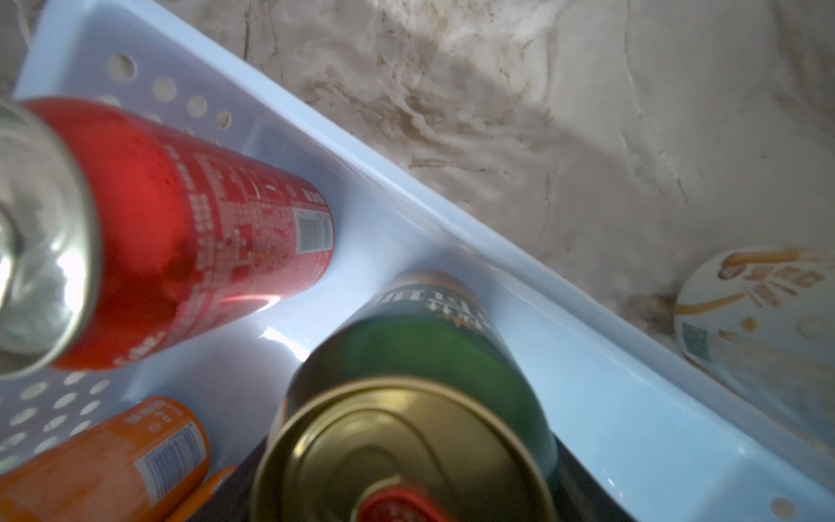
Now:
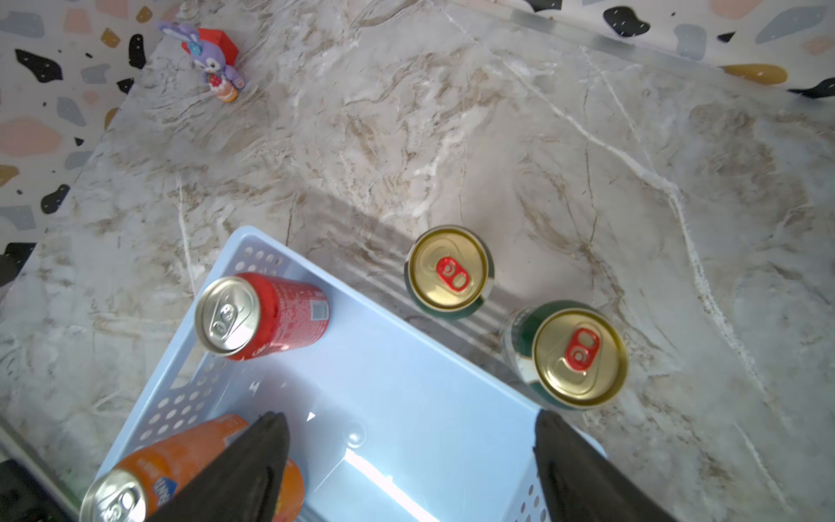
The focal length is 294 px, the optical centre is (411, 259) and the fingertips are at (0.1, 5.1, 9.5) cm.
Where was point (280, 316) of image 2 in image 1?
[197, 252]
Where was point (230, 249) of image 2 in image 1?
[57, 32]
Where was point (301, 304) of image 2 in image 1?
[269, 216]
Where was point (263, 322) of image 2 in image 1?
[114, 282]
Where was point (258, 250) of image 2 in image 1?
[158, 75]
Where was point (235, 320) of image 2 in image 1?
[23, 270]
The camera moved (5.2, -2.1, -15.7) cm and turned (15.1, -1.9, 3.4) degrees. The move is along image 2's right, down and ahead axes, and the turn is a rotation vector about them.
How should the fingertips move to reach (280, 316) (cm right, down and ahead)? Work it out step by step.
Same point in image 1: (197, 252)
Lens distortion: small
Corrected for the turn = (197, 252) rotated by (-15.1, 1.9, -3.4) degrees = (207, 343)
Parallax in x = 207 − 280 = -73 px
Pixels from centre = 207 − 411 = -204 px
Depth = (focal length × move right − pixels from centre × move ahead) ÷ parallax = (294 × 5.2 − (-204) × (-15.7)) ÷ (-73) = (1528.8 − 3202.8) ÷ (-73) = -1674 ÷ (-73) = 22.9 cm
Right of the camera ≈ -10.2 cm
Down from the camera ≈ 4.2 cm
From the fingertips = (right, down, depth) − fingertips = (-10.2, 4.2, 22.9) − (0.1, 5.1, 9.5) = (-10.3, -0.9, 13.4) cm
Between the fingers? no
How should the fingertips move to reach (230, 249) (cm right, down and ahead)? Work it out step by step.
Same point in image 1: (57, 32)
Lens distortion: small
Corrected for the turn = (57, 32) rotated by (-15.1, 1.9, -3.4) degrees = (116, 159)
Parallax in x = 116 − 230 = -114 px
Pixels from centre = 116 − 411 = -295 px
Depth = (focal length × move right − pixels from centre × move ahead) ÷ parallax = (294 × 5.2 − (-295) × (-15.7)) ÷ (-114) = (1528.8 − 4631.5) ÷ (-114) = -3102.7 ÷ (-114) = 27.2 cm
Right of the camera = (x − centre x) × depth ÷ focal length = (230 − 411) × 27.2 ÷ 294 = -16.7 cm
Down from the camera = (y − centre y) × depth ÷ focal length = (249 − 259) × 27.2 ÷ 294 = -0.9 cm
From the fingertips = (right, down, depth) − fingertips = (-16.7, -0.9, 27.2) − (0.1, 5.1, 9.5) = (-16.8, -6.0, 17.7) cm
Between the fingers? no
